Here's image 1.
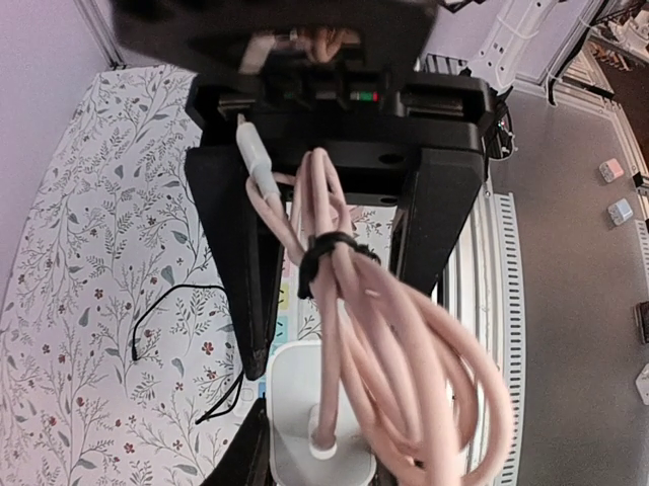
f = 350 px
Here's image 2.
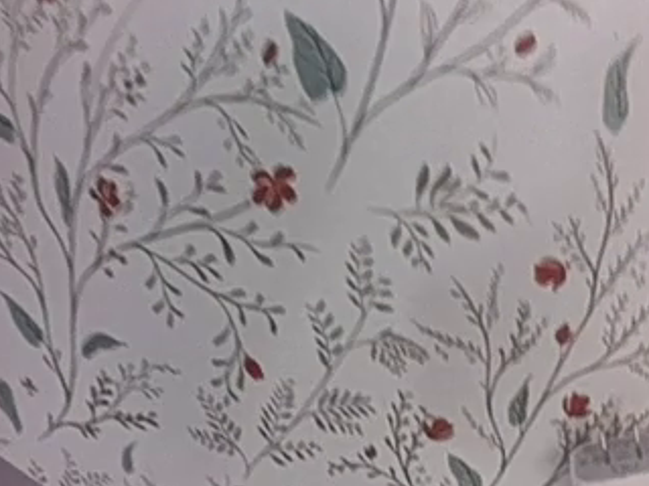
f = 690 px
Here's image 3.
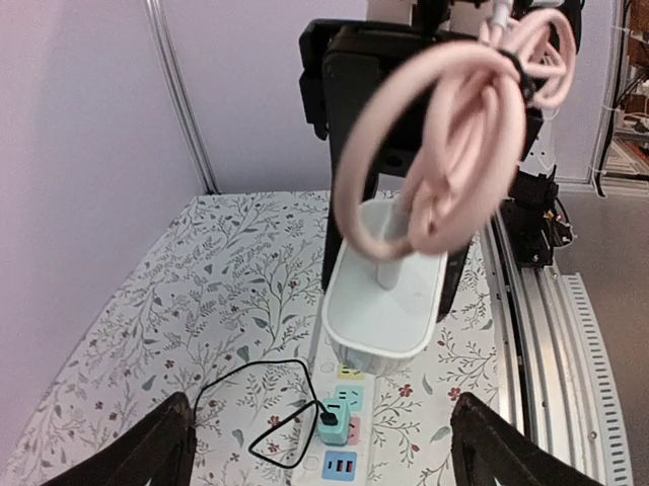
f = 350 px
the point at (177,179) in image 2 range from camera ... 10.4 inches
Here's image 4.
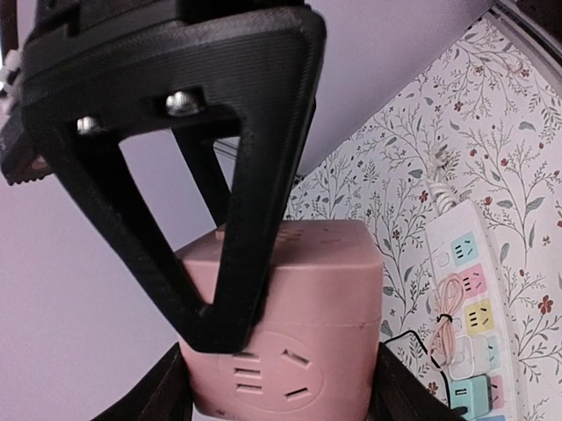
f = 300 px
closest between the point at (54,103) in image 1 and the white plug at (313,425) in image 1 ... the white plug at (313,425) in image 1
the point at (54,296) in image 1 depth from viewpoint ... 17.6 inches
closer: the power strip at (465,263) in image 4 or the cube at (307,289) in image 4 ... the cube
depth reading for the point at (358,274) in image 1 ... 2.6 inches
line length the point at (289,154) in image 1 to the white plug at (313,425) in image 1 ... 3.1 inches
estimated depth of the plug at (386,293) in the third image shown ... 3.2 inches
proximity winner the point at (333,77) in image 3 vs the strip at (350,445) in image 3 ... the point at (333,77) in image 3
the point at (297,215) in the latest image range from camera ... 31.1 inches
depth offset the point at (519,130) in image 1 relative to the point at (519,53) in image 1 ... 9.0 inches
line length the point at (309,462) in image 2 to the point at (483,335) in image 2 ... 4.0 inches
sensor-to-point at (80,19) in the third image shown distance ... 18.4 inches
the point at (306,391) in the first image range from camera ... 3.3 inches
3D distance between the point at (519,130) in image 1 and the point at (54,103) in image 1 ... 36.7 inches
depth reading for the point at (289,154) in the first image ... 4.1 inches
